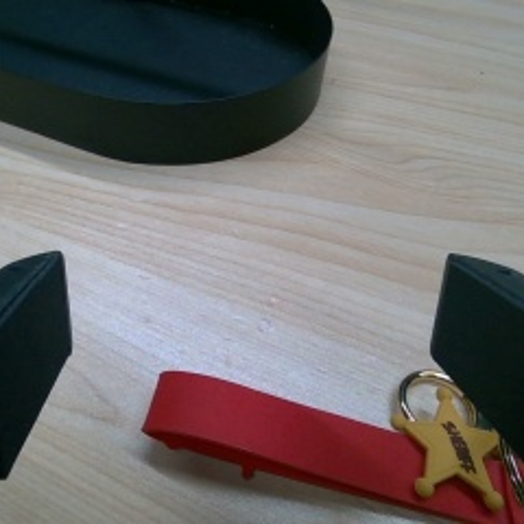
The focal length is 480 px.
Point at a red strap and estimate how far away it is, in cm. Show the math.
Location: (298, 435)
Edge pixels: (330, 488), (351, 419)
Apparent span = sqrt((351 - 330)^2 + (488 - 419)^2) = 72 px
Physical span: about 1.8 cm
Distance = focal length * physical span / apparent span = 480 * 1.8 / 72 = 12.0 cm
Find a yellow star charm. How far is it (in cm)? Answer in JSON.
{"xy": [448, 448], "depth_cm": 11.7}
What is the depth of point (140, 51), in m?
0.265
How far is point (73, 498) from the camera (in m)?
0.118
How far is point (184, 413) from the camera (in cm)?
11.9
